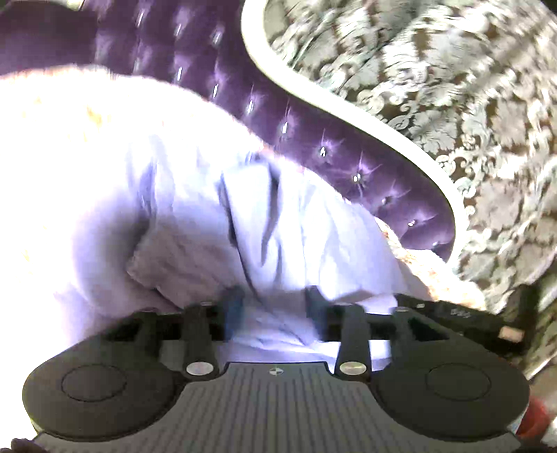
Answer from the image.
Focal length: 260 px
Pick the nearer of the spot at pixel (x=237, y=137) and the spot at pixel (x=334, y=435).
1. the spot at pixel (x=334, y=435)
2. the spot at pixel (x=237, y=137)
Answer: 1
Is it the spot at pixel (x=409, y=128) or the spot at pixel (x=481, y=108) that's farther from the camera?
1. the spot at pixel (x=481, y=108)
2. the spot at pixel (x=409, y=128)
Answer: 2
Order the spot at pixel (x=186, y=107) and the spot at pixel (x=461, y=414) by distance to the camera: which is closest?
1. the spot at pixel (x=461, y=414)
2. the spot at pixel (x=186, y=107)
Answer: 1
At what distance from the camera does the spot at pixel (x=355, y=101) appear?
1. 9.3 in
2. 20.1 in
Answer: 2
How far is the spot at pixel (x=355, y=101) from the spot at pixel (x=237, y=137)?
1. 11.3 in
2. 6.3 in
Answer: 1
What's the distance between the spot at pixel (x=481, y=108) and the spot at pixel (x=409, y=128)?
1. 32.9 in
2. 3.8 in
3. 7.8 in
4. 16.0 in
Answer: 3
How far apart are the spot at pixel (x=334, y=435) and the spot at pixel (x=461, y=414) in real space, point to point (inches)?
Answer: 1.2 in
